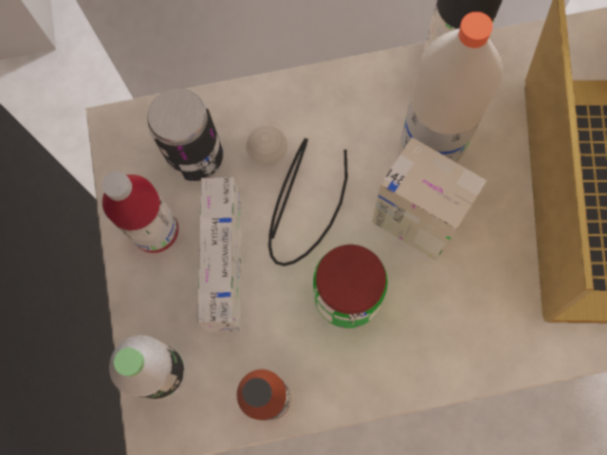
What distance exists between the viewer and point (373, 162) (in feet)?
3.12

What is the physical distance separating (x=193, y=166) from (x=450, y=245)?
35.9 cm

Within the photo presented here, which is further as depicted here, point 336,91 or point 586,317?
point 336,91

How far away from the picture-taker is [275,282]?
35.77 inches

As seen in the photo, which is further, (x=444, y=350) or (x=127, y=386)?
(x=444, y=350)

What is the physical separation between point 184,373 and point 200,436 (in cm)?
8.1

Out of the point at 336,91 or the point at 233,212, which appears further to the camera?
the point at 336,91

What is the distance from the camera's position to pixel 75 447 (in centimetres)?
97.5

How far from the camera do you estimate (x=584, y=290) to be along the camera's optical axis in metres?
0.68

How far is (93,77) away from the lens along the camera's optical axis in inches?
75.33

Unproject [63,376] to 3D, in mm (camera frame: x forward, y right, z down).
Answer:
(983, -346, 215)

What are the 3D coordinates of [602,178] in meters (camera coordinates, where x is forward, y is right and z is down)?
(0.922, 0.404, -0.066)

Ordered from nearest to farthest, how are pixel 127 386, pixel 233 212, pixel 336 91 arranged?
1. pixel 127 386
2. pixel 233 212
3. pixel 336 91

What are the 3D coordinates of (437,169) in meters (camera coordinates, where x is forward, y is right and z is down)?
(0.785, 0.154, -0.067)

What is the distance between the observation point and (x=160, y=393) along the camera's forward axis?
2.669 ft

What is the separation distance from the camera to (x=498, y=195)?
3.062 ft

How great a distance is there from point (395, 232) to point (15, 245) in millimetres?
504

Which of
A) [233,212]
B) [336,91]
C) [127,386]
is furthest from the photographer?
[336,91]

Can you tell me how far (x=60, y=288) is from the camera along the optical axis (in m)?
1.04

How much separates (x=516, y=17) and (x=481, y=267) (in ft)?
2.47

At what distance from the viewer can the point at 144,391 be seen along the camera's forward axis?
76.7 cm

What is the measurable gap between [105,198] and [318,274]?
0.26 metres

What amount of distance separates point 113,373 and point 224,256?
0.608 feet
